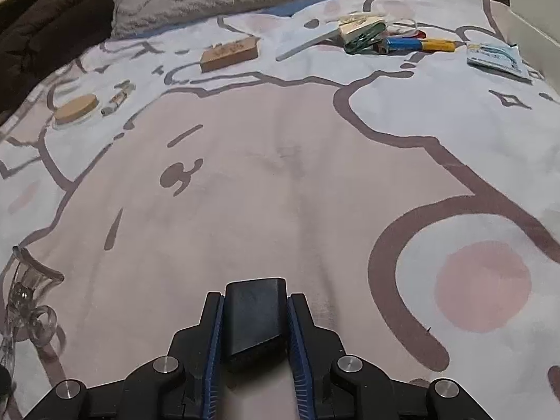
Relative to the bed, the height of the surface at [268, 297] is 2.0 cm.
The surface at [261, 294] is 2.1 cm above the bed.
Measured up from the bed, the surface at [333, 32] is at 1.6 cm.
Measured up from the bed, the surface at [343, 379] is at 3.4 cm.
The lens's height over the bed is 11.5 cm.
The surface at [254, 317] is 2.2 cm above the bed.
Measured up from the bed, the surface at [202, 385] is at 3.9 cm.
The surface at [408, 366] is 0.0 cm above the bed.
